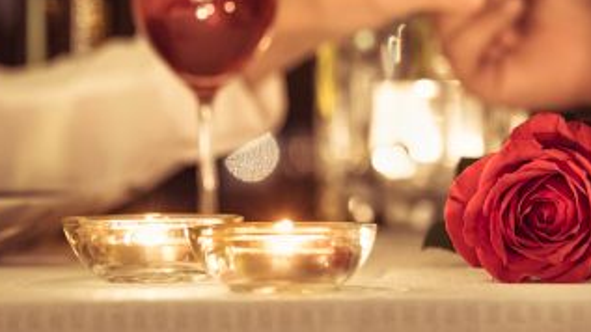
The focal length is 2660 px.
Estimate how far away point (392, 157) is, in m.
1.815
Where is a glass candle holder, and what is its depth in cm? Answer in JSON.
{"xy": [284, 254], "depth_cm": 112.9}
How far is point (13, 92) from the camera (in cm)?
190.4
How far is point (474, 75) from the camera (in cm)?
180.0
